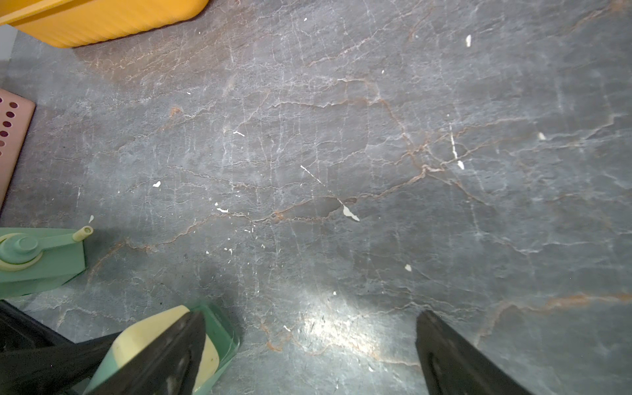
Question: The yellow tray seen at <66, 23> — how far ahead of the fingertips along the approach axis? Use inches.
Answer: 10.9 in.

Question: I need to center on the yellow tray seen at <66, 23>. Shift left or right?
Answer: Left.

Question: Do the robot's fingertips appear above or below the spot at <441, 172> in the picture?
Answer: Below.

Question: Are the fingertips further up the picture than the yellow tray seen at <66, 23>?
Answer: No.

